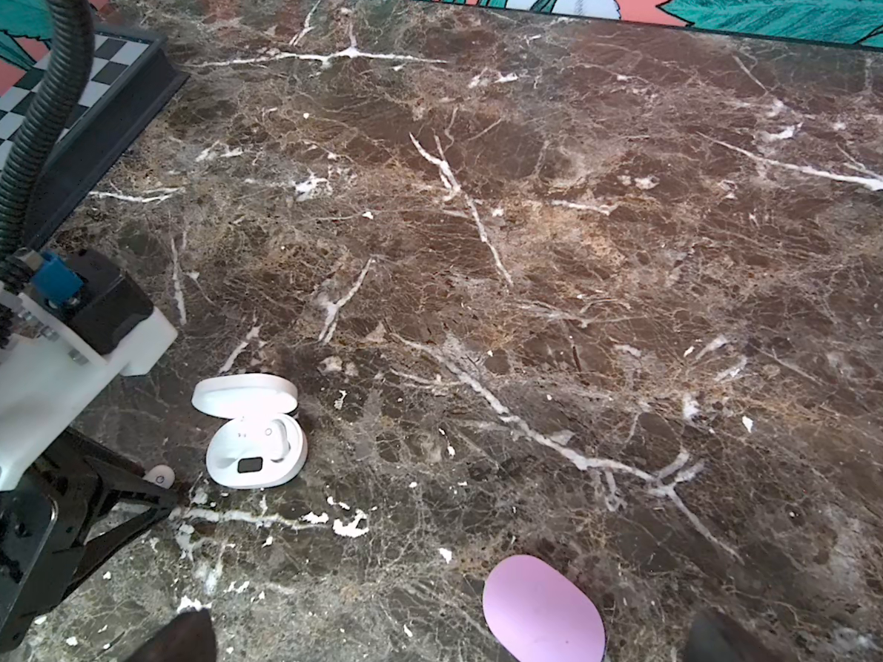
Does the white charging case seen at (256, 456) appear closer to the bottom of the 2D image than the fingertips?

no

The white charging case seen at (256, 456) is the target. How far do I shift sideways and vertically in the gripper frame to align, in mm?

left by 108mm / down by 96mm

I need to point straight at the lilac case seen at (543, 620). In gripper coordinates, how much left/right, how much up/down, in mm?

right by 47mm / down by 120mm

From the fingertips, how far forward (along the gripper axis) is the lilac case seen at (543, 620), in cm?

9.2cm

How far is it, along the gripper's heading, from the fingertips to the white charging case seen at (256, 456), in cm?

17.7cm

